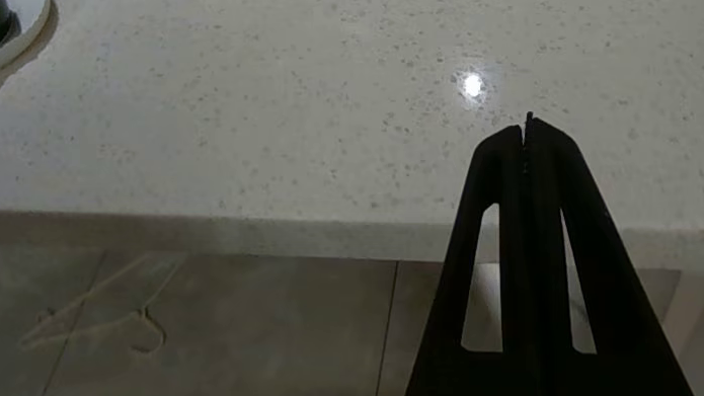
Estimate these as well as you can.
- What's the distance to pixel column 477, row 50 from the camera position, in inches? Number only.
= 13.3
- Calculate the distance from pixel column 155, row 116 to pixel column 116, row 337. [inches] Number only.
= 40.8
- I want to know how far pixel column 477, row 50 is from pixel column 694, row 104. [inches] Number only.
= 4.5
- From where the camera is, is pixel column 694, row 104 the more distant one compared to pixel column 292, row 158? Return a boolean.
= false
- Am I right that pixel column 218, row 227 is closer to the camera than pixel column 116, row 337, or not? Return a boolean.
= true
